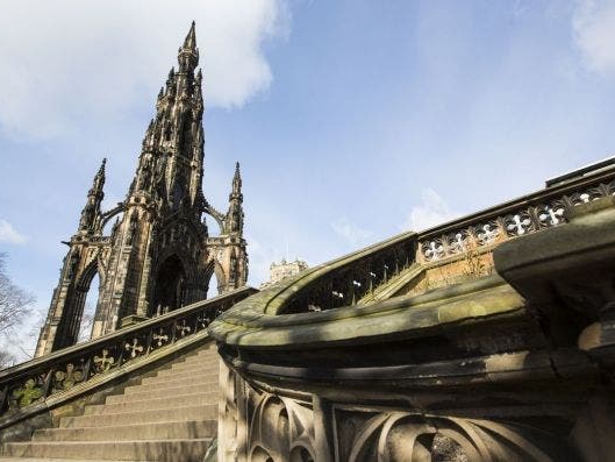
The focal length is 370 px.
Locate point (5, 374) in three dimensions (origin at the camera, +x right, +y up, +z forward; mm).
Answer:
(-5140, -2433, 6389)

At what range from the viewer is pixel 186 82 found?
35.7 meters

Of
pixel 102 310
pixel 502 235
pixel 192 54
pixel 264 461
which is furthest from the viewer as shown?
pixel 192 54

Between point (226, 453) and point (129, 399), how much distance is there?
16.8 ft

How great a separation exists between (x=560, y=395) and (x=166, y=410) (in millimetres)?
5289

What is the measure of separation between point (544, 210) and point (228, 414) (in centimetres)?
598

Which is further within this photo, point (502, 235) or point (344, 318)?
point (502, 235)

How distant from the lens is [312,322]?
1.79 meters

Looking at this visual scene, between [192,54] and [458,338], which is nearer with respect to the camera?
[458,338]

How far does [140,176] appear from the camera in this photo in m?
24.0

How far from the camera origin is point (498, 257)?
918 millimetres

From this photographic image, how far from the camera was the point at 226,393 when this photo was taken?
268 cm

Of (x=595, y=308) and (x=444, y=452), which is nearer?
(x=595, y=308)

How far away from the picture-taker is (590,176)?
19.0 ft

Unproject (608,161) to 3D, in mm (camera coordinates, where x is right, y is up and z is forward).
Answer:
(5783, 1338, 7153)

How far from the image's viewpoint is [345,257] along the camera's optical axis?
6.16 meters

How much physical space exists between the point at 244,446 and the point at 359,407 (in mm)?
1072

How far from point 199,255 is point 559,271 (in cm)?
2824

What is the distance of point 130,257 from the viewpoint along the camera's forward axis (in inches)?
830

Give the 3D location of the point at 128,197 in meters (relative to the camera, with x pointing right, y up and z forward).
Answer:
(-11.15, 2.09, 23.35)

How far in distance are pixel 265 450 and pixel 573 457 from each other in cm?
156

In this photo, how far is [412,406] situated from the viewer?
1375 millimetres

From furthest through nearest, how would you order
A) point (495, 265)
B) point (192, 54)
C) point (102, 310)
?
point (192, 54) → point (102, 310) → point (495, 265)
